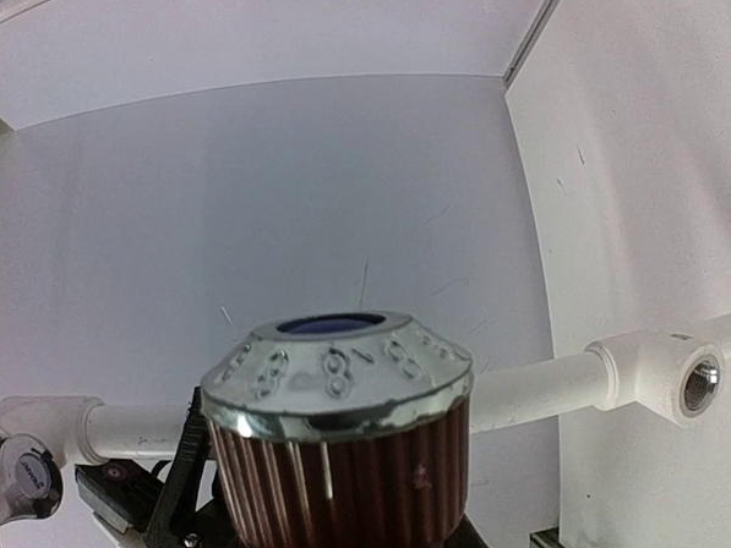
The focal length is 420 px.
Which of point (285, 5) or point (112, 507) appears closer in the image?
point (112, 507)

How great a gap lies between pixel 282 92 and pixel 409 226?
0.305 meters

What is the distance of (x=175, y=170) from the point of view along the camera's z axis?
0.604 metres

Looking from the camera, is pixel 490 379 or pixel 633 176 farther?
pixel 633 176

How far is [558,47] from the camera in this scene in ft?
1.437

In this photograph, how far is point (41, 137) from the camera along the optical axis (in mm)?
600

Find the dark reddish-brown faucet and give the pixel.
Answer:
(337, 464)

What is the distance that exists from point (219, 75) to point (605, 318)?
658 millimetres

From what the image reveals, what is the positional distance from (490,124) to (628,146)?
310 mm

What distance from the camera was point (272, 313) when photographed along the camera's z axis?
1.874 ft

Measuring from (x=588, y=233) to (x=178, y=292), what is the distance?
55.1 centimetres

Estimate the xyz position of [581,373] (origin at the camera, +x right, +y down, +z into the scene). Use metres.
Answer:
(0.092, 0.042, 0.160)

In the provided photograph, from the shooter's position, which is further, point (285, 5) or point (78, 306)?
point (78, 306)

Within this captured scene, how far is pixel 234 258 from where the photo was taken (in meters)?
0.583

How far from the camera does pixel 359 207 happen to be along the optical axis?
0.602 m

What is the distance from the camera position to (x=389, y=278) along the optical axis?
1.921 ft

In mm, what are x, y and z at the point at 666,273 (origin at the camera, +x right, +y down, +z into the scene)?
(274, 1, 317)

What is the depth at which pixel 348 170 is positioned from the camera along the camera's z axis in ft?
2.007
